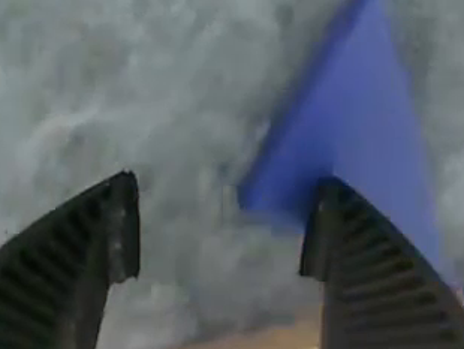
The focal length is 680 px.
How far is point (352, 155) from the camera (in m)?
0.141
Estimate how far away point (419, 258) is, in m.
0.104
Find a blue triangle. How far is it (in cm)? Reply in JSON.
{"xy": [355, 113], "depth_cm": 13.9}
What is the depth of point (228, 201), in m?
0.148
